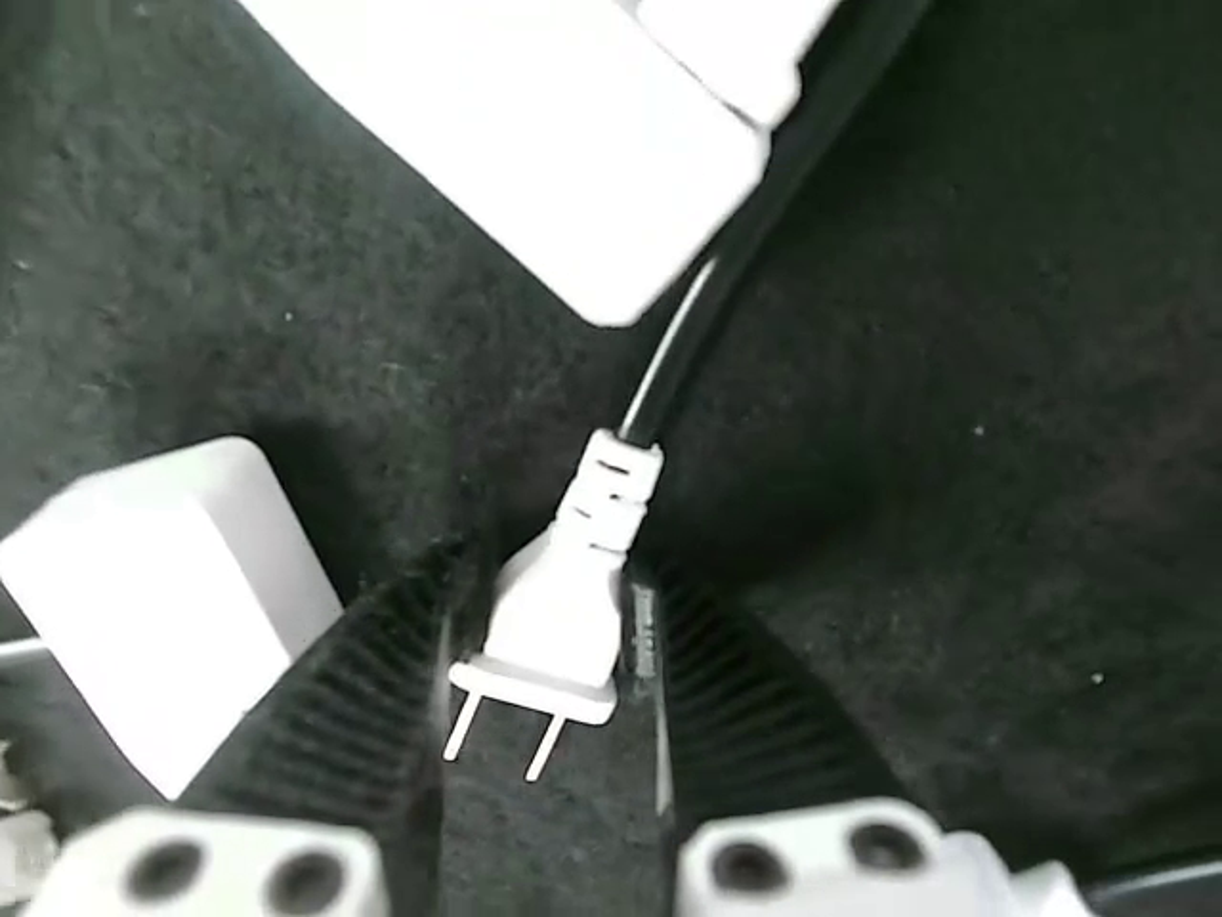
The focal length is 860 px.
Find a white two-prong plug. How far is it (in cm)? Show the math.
Position in the image: (558, 623)
Edge pixels: (528, 707), (605, 431)
Size in pixels = √((605 - 528)² + (707 - 431)²) = 287 px
Physical size ≈ 3.8 cm
Depth = focal length · physical size / size in pixels = 860 · 3.8 / 287 = 11.4 cm
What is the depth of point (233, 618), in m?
0.107
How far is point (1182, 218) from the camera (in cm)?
8.8
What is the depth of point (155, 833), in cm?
7.6
